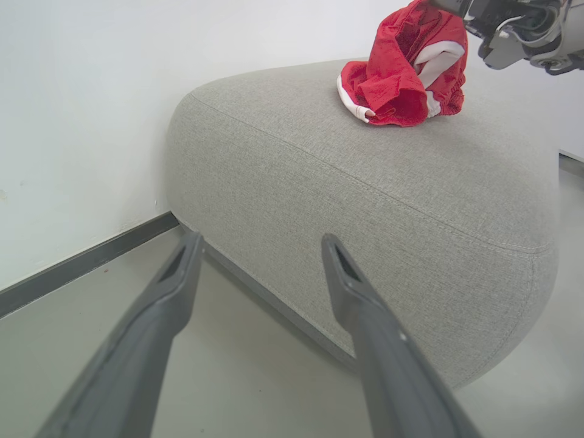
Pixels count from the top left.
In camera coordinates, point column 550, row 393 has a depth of 0.530 m.
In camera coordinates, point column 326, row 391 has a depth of 0.456 m.
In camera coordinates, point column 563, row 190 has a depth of 1.235 m.
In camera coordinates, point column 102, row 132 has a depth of 0.435 m.
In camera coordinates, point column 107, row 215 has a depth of 0.514 m.
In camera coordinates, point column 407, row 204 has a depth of 0.316 m.
